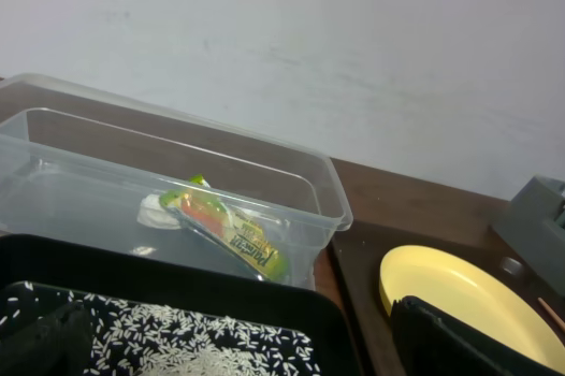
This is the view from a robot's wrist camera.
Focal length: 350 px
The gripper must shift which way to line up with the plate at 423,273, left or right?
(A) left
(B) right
B
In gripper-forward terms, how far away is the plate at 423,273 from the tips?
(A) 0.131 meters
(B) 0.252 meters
B
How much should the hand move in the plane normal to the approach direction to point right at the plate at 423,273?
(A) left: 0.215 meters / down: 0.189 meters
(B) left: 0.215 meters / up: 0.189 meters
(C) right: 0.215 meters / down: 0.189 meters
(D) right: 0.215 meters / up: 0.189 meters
C
